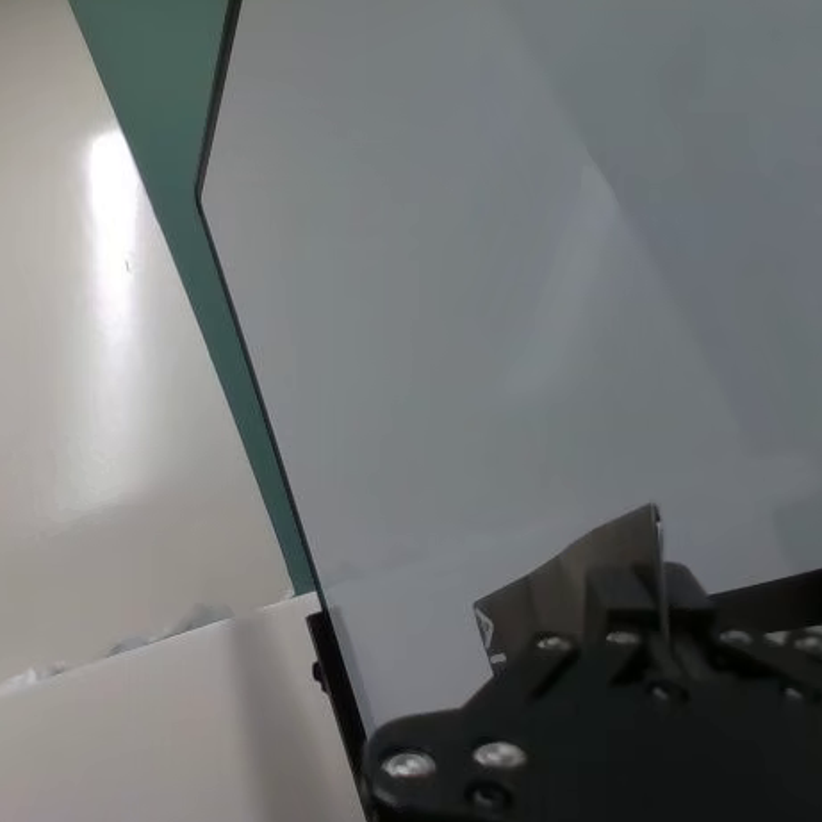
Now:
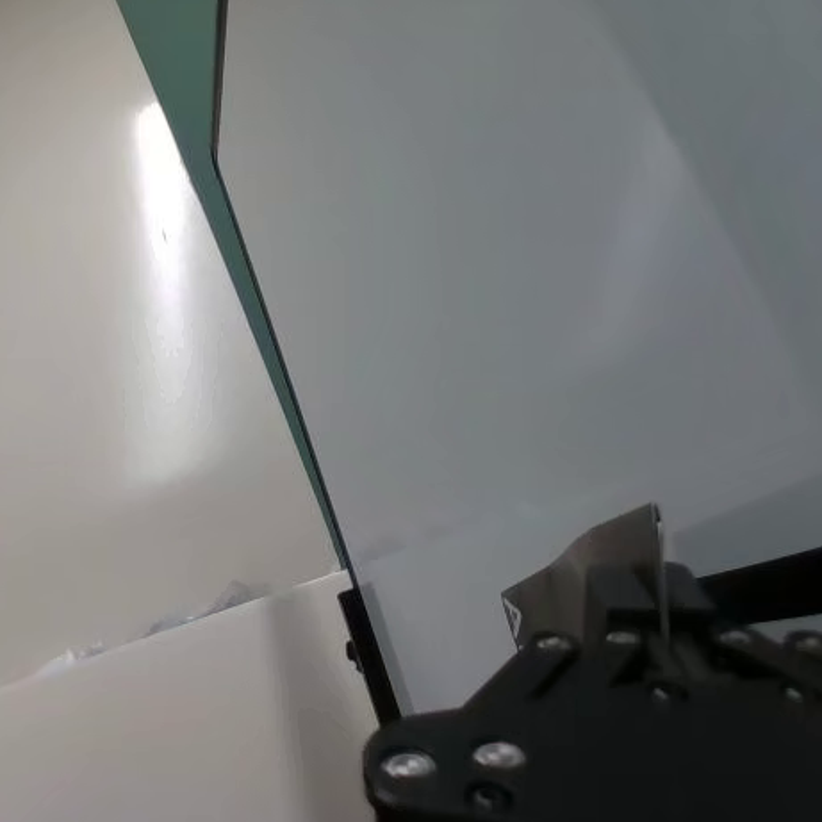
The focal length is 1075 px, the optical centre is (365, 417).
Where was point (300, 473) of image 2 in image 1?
[256, 498]
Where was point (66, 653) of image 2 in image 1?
[28, 672]
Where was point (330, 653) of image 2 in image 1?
[295, 675]
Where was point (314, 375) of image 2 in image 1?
[295, 406]
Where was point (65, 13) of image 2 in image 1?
[25, 41]
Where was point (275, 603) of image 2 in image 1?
[238, 625]
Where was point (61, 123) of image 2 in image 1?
[21, 150]
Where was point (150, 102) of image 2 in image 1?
[110, 132]
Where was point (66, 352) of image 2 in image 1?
[25, 375]
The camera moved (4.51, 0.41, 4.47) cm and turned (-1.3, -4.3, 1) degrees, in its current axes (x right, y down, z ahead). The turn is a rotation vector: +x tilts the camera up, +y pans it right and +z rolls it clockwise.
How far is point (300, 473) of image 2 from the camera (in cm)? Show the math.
Same point in image 1: (256, 498)
Lens distortion: small
Without the rotation = (256, 498) rotated by (1.3, 4.3, -1) degrees = (338, 474)
Shift in x = 338 - 300 = 38 px
Pixels from centre = 338 - 365 = -27 px
Depth = (focal length * move right - pixels from centre * move ahead) / shift = (1075 * 4.51 - (-27) * 4.47) / 38 = (4848.25 - (-120.69)) / 38 = 4968.94 / 38 = 130.8 cm
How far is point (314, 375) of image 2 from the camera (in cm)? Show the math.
Same point in image 1: (295, 406)
Lens distortion: small
Without the rotation = (295, 406) rotated by (1.3, 4.3, -1) degrees = (375, 382)
Shift in x = 375 - 314 = 61 px
Pixels from centre = 375 - 365 = 10 px
Depth = (focal length * move right - pixels from centre * move ahead) / shift = (1075 * 4.51 - 10 * 4.47) / 61 = (4848.25 - 44.7) / 61 = 4803.55 / 61 = 78.7 cm
